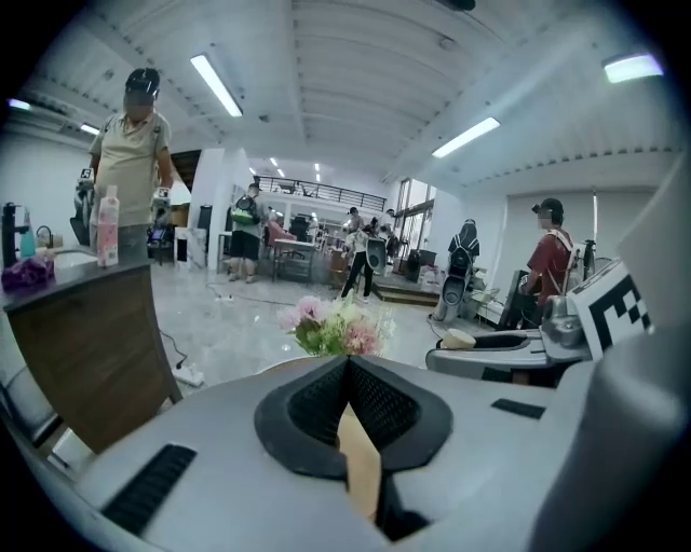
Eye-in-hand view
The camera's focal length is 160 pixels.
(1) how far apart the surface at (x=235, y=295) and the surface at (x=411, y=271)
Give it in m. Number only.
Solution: 3.893
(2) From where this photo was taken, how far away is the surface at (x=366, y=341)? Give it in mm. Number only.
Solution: 290
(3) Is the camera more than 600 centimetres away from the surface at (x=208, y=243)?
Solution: no
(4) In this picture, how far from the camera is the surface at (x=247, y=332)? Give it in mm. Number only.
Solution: 1258
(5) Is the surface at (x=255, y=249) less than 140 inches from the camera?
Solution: yes
